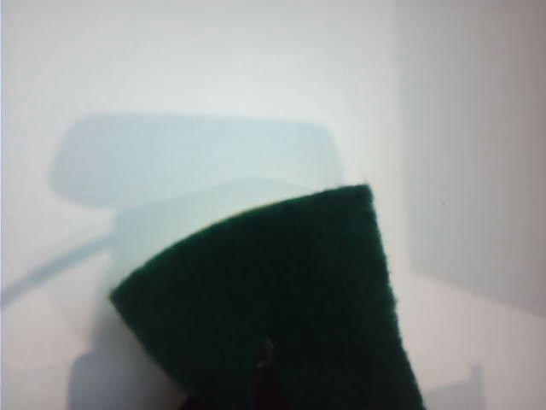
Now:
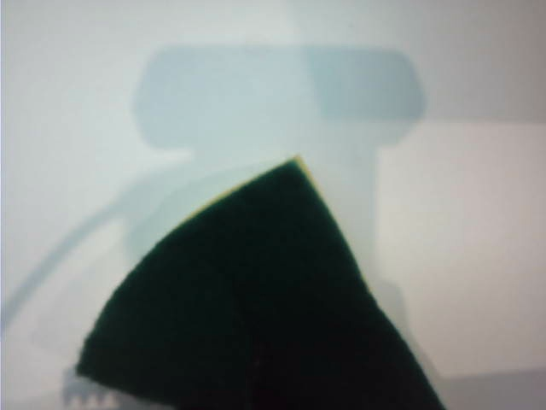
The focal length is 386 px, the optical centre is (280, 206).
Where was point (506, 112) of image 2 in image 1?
out of view
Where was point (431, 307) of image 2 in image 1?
out of view
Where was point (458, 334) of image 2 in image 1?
out of view
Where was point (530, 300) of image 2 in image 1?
out of view
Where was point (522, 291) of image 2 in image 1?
out of view
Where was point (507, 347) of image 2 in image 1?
out of view
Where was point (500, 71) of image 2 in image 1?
out of view
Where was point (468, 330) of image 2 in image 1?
out of view
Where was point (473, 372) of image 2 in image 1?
out of view
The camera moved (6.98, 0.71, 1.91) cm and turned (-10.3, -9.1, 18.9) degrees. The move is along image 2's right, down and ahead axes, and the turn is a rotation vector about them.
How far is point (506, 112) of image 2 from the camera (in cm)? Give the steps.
Match in image 1: out of view, so can't triangulate
Depth by eye ≈ 12.0 cm
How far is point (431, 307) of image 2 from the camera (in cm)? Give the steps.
Match in image 1: out of view, so can't triangulate
Depth by eye ≈ 11.3 cm
